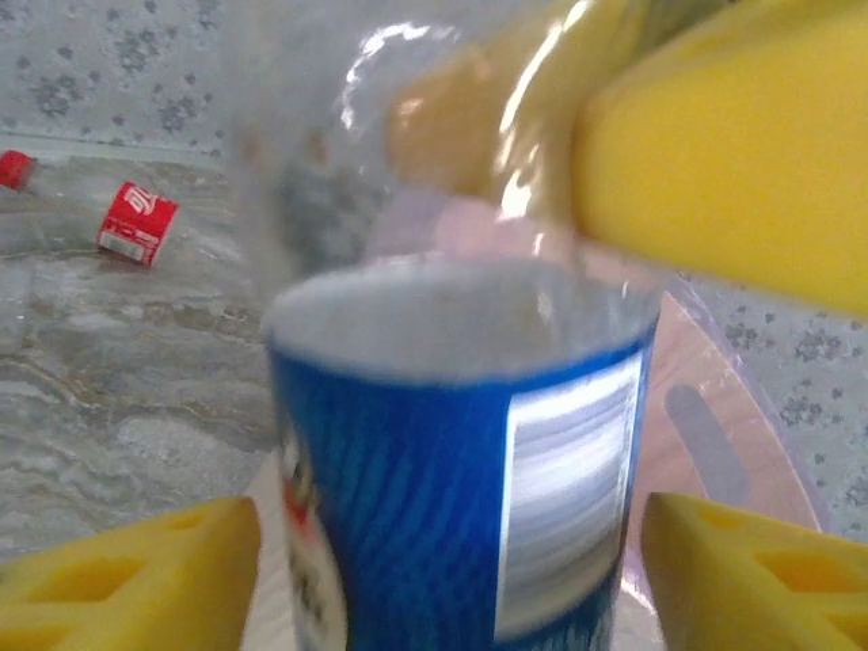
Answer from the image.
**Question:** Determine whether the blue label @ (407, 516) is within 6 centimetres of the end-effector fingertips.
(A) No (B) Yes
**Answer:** B

